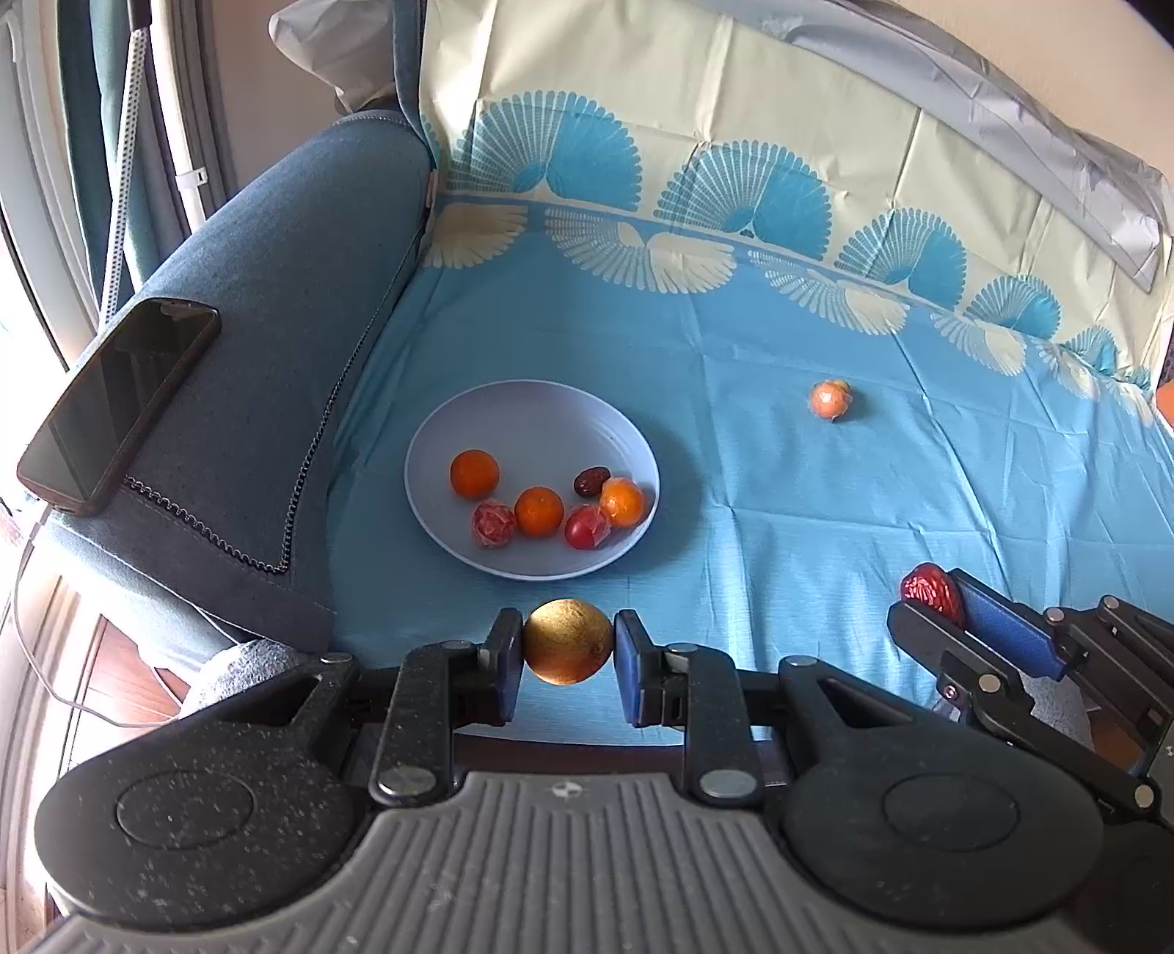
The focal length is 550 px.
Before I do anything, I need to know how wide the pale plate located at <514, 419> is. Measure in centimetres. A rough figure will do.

20 centimetres

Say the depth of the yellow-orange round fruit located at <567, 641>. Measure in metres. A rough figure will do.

0.13 metres

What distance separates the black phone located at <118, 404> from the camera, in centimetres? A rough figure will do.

23 centimetres

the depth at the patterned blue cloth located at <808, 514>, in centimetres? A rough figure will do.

45 centimetres

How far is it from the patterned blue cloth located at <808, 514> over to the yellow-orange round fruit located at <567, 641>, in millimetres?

384 millimetres

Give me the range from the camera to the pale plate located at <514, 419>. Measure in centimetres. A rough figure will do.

47 centimetres

